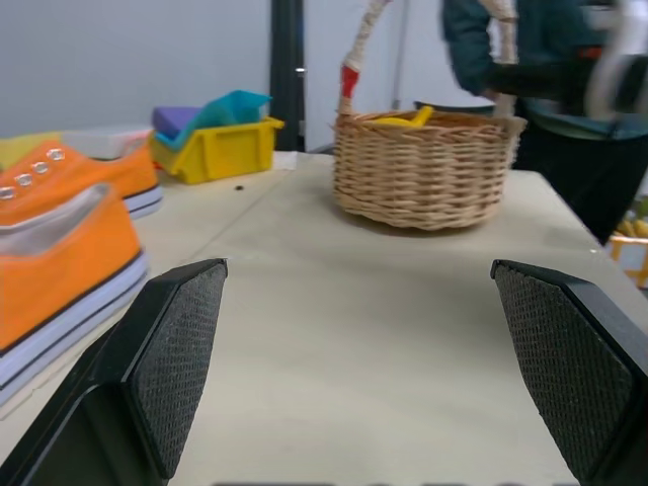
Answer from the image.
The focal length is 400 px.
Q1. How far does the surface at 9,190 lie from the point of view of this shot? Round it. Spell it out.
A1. thirty-one centimetres

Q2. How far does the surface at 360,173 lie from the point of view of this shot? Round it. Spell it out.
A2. forty centimetres

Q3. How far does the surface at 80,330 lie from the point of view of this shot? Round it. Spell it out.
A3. twenty-four centimetres

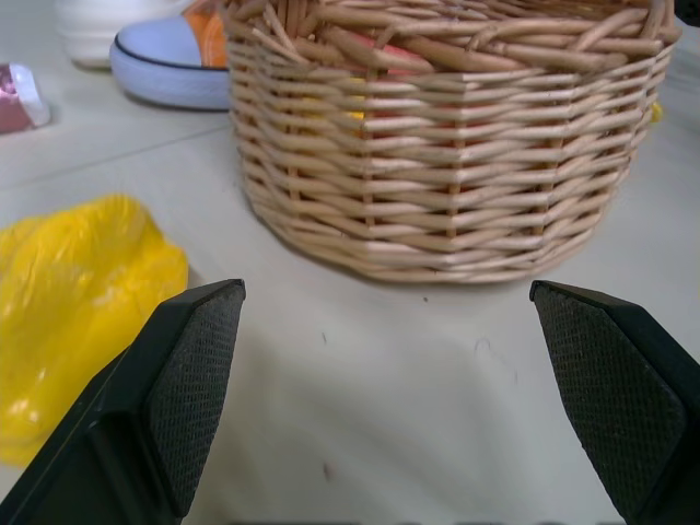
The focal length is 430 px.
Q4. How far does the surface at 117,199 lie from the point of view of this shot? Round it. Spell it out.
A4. fourteen centimetres

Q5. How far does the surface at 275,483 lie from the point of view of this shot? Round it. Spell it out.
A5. twelve centimetres

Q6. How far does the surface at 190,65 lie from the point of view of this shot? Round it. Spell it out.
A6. twenty-seven centimetres

